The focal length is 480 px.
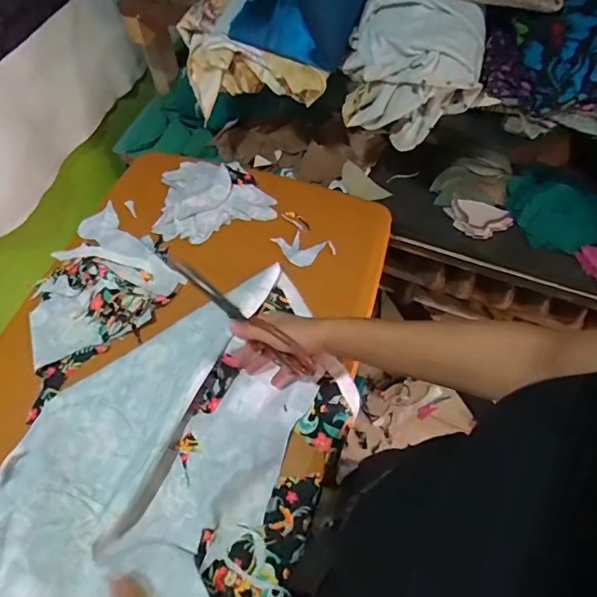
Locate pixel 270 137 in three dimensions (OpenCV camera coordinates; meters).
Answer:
(-0.057, -0.331, 0.977)

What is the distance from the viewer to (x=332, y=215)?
2.525 feet

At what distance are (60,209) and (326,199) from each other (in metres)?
0.65

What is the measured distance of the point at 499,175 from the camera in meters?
0.87

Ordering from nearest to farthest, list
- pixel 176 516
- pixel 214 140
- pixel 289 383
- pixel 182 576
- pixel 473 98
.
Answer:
pixel 182 576, pixel 176 516, pixel 289 383, pixel 473 98, pixel 214 140

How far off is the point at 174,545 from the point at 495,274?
2.239 feet

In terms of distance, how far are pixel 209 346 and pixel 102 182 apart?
0.70 meters

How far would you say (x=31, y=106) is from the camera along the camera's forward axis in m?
0.88

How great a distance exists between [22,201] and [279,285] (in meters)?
0.56

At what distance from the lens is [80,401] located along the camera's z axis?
604mm

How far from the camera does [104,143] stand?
1100 millimetres

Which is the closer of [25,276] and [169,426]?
[169,426]

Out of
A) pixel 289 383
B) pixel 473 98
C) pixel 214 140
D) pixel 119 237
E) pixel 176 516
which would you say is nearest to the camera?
pixel 176 516

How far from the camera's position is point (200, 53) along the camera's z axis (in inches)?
29.79

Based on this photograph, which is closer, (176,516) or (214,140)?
(176,516)

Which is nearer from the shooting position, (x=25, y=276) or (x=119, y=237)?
(x=119, y=237)

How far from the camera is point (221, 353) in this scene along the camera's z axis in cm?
60.9

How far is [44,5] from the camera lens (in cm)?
79.4

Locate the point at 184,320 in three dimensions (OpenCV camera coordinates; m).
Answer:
(-0.155, 0.028, 0.657)

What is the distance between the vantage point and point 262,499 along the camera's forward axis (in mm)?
563

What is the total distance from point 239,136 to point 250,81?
0.20 meters

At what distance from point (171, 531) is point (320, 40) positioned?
65.4 centimetres

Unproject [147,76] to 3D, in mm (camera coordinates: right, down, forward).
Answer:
(-359, -529, 1124)
